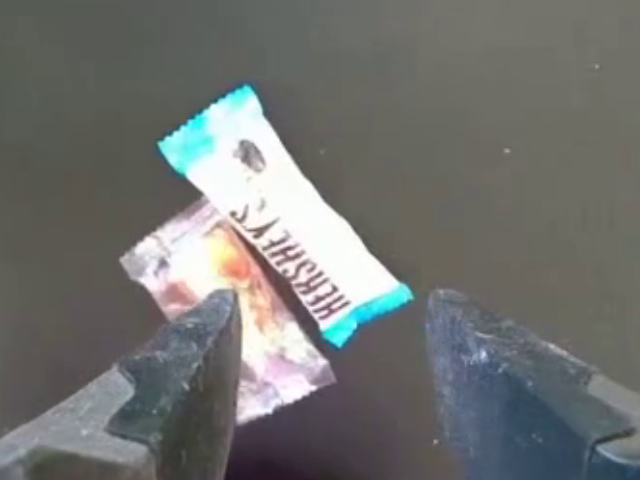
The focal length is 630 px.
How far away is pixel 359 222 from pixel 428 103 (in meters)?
0.05

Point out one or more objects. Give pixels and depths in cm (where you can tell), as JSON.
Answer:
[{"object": "blue-and-white candy", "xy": [284, 240], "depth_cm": 20.7}, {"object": "clear-wrapped candy", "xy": [209, 284]}]

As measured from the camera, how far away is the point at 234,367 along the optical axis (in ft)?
0.31

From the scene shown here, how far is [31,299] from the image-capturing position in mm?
205

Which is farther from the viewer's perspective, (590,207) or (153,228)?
(590,207)

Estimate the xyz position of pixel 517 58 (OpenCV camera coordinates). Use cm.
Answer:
(6.6, -6.1, 21.0)

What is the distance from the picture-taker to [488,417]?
0.08m

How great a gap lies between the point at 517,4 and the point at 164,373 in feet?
0.59

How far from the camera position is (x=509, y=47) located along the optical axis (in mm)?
208

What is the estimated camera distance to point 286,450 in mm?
242

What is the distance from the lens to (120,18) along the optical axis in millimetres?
183

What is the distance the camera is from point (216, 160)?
0.649 ft

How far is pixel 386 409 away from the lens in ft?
0.80

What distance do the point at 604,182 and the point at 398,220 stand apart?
0.08 metres

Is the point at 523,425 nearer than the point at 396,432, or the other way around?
the point at 523,425

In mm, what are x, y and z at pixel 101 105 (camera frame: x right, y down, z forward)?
(-69, -42, 190)

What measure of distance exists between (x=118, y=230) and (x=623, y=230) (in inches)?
7.18

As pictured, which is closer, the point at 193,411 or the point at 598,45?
the point at 193,411
